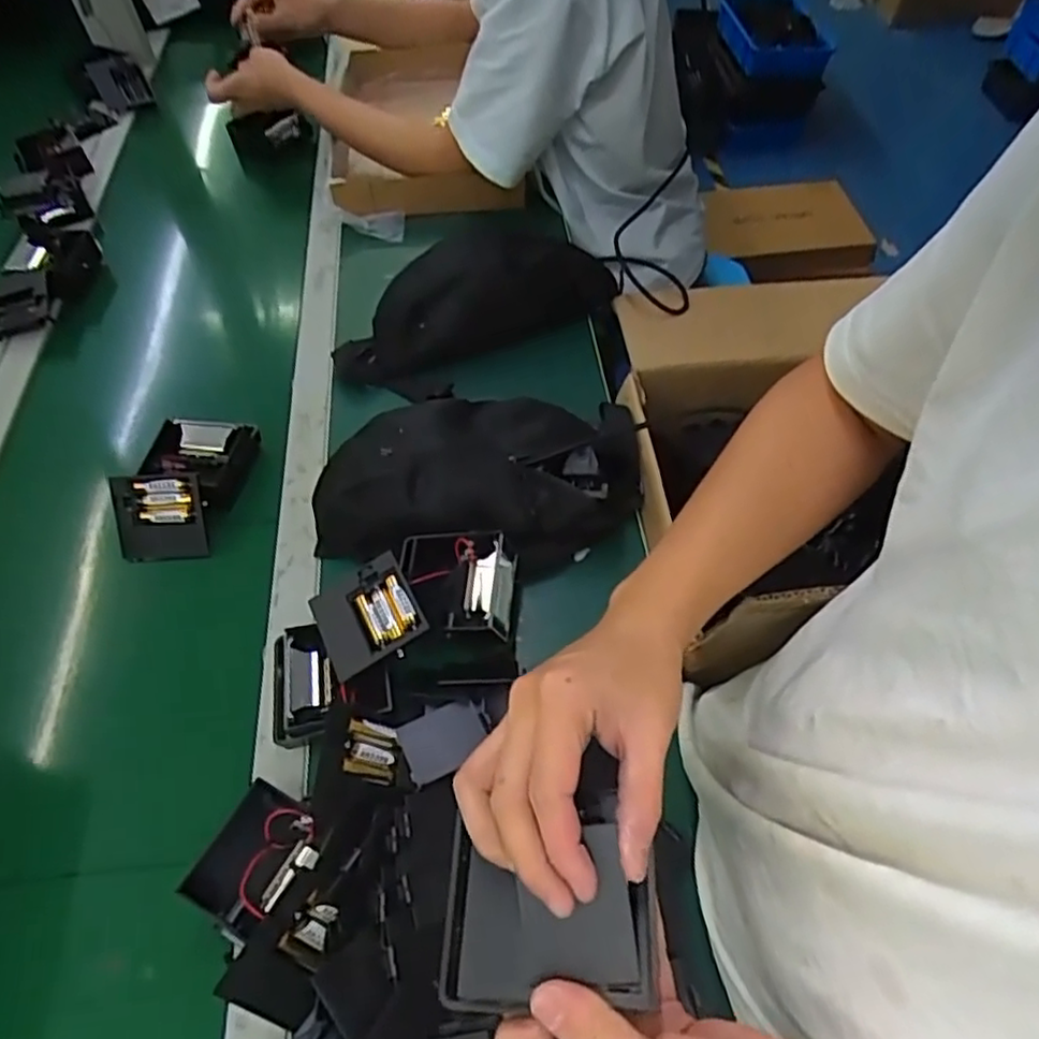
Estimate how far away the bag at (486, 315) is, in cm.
78.1
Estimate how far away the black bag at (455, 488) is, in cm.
65.2
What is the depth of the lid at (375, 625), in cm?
56.7
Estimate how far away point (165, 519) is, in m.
0.661
